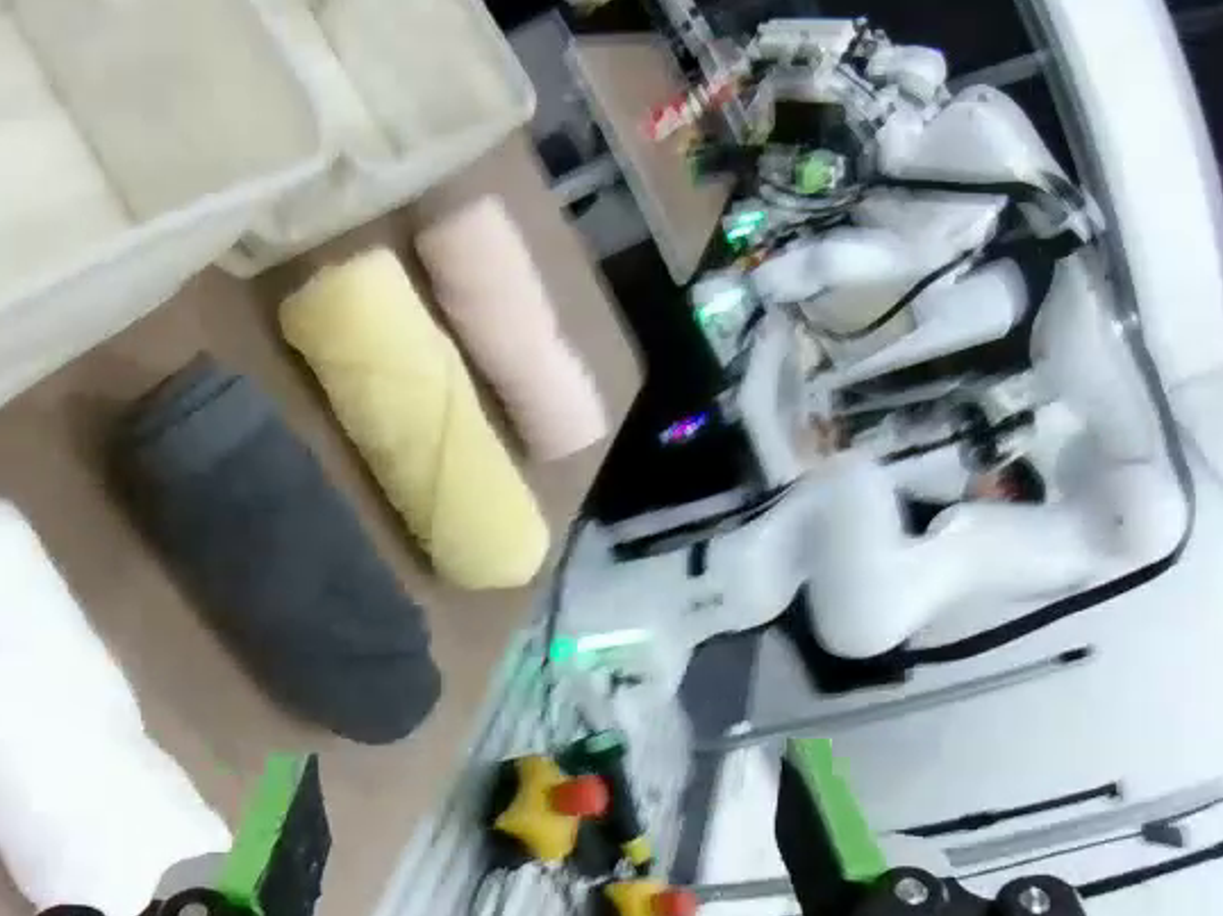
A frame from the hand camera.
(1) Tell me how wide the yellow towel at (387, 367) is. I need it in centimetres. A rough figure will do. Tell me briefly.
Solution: Best guess: 8 centimetres.
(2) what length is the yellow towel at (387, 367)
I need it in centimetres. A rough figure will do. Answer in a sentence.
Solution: It measures roughly 23 centimetres.
